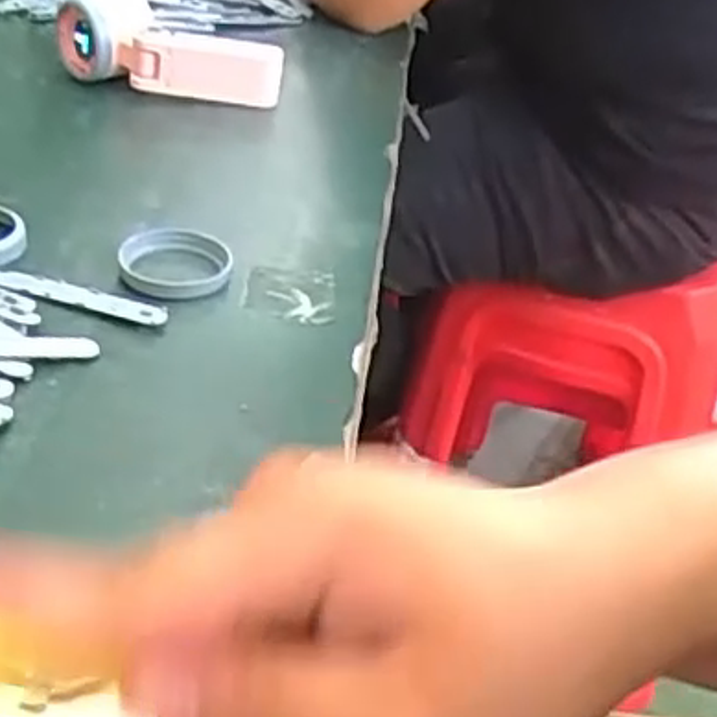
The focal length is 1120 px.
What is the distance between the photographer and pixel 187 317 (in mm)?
552

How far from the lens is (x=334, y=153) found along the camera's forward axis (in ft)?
2.432

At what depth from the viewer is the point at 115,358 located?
0.519 metres

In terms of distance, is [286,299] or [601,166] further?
[601,166]

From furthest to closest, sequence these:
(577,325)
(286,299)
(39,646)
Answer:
(577,325), (286,299), (39,646)

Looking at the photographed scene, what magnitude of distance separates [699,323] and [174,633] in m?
0.974

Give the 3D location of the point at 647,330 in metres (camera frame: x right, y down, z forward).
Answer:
(0.282, -0.027, 1.128)

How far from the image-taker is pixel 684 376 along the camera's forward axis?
115.8 centimetres

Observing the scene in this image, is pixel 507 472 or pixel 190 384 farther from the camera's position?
pixel 507 472

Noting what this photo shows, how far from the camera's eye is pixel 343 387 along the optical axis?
1.699 ft

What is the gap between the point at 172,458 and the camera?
46.2 cm

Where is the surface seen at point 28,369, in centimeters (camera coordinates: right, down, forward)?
(-15.0, 0.5, 49.5)

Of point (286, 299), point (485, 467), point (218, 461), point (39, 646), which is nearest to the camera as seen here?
point (39, 646)

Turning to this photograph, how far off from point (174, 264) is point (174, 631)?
1.246 ft

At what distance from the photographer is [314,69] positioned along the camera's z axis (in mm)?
828

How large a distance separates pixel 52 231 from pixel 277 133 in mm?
202

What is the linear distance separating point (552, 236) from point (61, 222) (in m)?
0.543

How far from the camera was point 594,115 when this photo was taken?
1.023 meters

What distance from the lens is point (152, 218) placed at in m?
0.637

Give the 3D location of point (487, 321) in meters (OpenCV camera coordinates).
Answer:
(0.131, -0.038, 1.165)

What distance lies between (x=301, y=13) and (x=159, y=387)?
553mm

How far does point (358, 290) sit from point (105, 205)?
0.163 metres

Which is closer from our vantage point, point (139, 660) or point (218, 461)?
point (139, 660)
